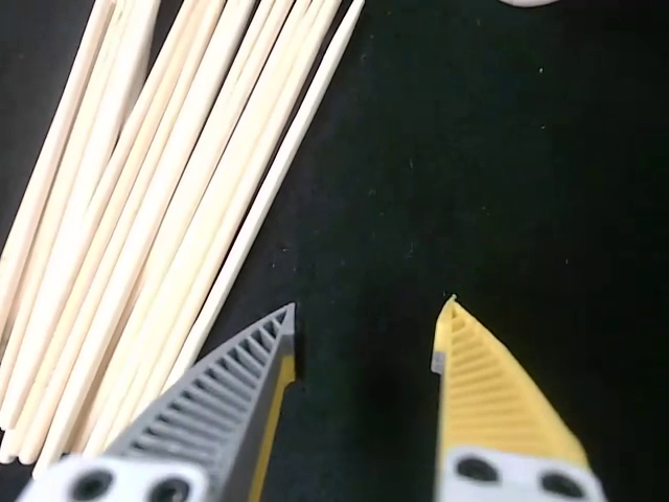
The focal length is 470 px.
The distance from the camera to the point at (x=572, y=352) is 13.5 centimeters.
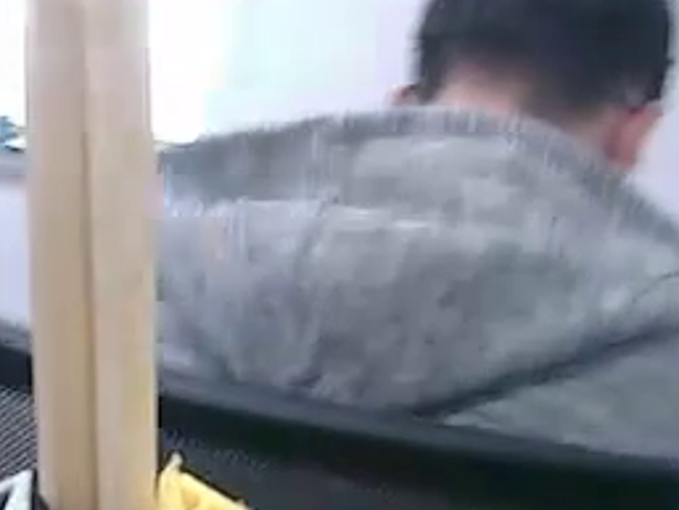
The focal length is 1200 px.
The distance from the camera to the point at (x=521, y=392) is 67.2 centimeters.
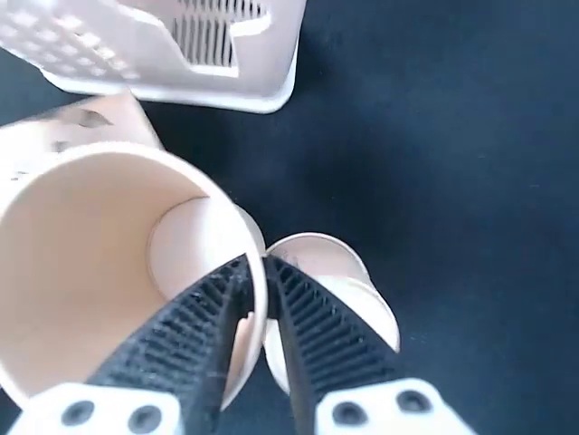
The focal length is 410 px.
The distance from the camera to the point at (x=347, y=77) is 25.7 centimeters.
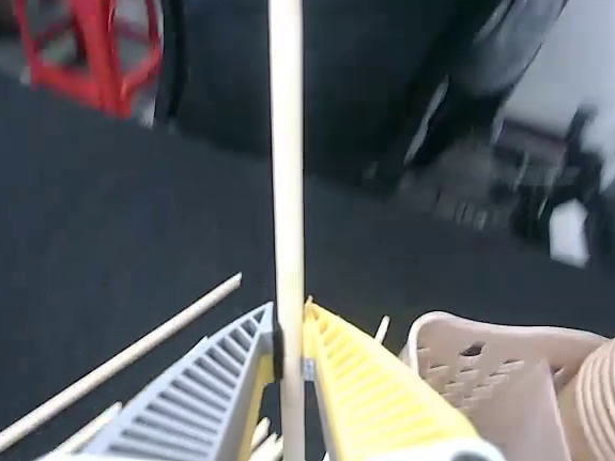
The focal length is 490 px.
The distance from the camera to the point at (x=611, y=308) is 43.7 centimeters.
